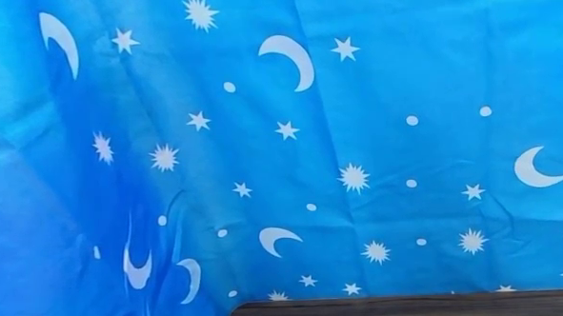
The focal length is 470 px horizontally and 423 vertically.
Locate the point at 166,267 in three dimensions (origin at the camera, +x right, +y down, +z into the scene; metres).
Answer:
(-0.149, 0.164, 0.686)

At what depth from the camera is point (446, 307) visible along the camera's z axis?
0.686m

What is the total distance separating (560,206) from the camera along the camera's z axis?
1.809ft

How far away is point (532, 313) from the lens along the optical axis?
2.050 feet

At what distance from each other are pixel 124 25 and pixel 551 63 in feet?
1.550

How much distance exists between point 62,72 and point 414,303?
0.569 m

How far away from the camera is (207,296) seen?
0.776m

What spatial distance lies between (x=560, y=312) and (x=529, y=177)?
25.6cm

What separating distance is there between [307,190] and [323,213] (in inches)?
1.84

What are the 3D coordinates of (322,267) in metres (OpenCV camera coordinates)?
(0.063, 0.195, 0.752)

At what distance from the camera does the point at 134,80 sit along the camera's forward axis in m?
0.613

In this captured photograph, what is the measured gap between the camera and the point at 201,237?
0.740 metres

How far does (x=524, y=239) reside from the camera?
1.984 ft

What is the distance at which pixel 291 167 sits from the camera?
2.147 feet

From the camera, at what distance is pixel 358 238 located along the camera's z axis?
0.686 meters

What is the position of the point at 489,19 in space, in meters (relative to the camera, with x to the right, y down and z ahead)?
(0.208, -0.159, 0.450)
